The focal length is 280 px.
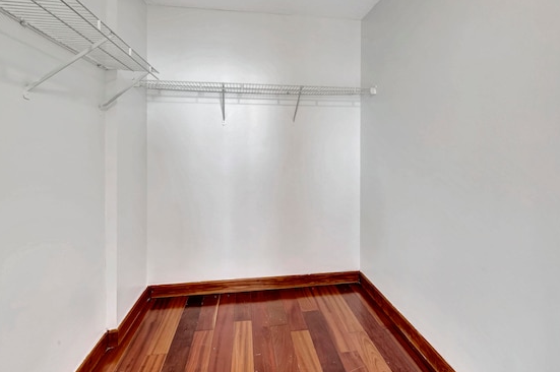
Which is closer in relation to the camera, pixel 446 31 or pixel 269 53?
pixel 446 31

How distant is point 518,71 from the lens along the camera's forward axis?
0.98 m

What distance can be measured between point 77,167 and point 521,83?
1972 millimetres

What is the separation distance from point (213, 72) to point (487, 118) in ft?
6.16

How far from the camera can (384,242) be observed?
6.75 feet

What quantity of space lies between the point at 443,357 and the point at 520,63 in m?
1.42

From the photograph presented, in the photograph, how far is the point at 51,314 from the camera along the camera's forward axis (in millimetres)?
1275

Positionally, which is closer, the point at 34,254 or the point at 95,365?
the point at 34,254

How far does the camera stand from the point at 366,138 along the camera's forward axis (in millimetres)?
2301

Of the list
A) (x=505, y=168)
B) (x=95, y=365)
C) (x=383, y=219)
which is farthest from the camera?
(x=383, y=219)

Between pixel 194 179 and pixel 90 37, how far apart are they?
3.88 ft

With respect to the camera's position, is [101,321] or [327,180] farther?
[327,180]

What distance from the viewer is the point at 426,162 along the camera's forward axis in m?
1.55

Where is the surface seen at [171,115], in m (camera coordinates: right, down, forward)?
(-0.84, -0.56, 2.21)

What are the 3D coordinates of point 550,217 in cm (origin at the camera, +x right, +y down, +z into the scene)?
(92, 10, 91)

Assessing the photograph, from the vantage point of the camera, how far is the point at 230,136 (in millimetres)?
2277

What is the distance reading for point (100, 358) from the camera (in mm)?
1662

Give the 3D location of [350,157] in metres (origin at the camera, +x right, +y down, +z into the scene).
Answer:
(0.62, -0.26, 2.42)

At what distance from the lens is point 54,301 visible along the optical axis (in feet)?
4.25

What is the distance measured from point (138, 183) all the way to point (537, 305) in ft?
7.40

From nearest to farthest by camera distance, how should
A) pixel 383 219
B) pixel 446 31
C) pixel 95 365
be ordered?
pixel 446 31, pixel 95 365, pixel 383 219

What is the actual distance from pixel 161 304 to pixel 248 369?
101 cm

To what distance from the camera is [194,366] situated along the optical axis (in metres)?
1.59
